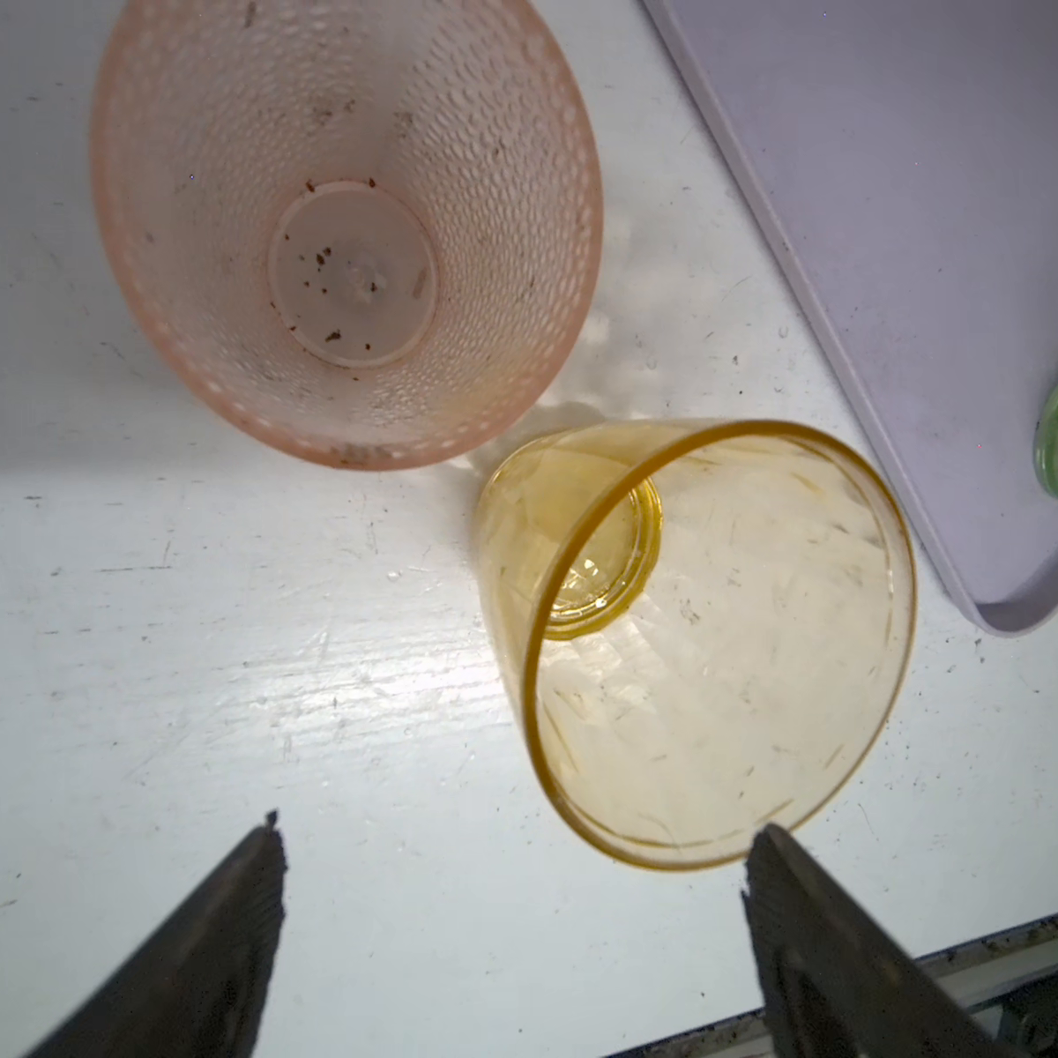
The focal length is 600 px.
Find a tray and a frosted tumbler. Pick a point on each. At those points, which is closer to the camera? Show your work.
Tray: at (983, 170), depth ~ 20.5 cm
Frosted tumbler: at (348, 196), depth ~ 15.2 cm
Depths: 15.2 < 20.5
Closer to the camera: frosted tumbler
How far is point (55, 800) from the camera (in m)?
0.168
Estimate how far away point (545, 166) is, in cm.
10.4
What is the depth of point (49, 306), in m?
0.143
